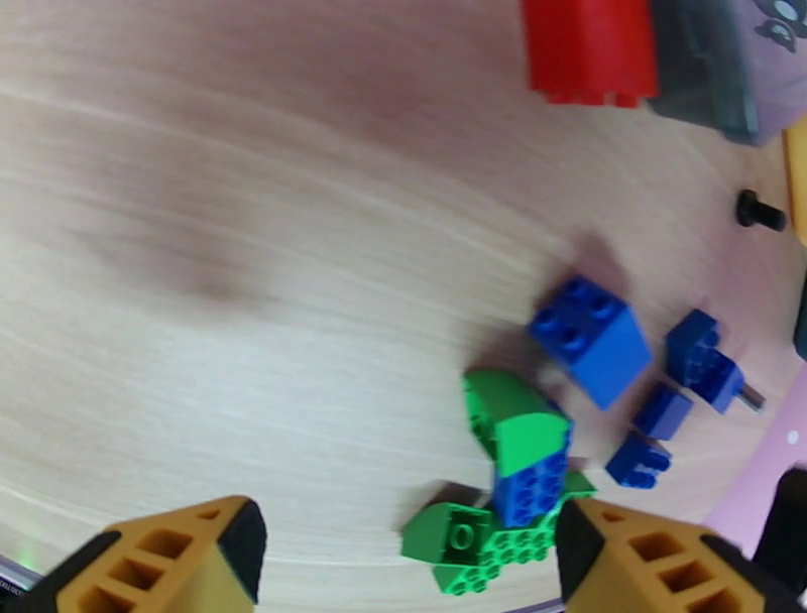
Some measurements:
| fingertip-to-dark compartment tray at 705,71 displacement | 0.10 meters to the right; 0.11 meters up; 0.06 meters forward |
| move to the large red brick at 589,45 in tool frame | 0.05 meters to the right; 0.11 meters up; 0.06 meters forward |
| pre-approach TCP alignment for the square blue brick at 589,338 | 0.06 meters to the right; 0.01 meters up |
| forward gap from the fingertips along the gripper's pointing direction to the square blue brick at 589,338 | 0.06 meters |
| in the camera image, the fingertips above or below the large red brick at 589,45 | below |
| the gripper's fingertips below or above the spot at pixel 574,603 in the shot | above |
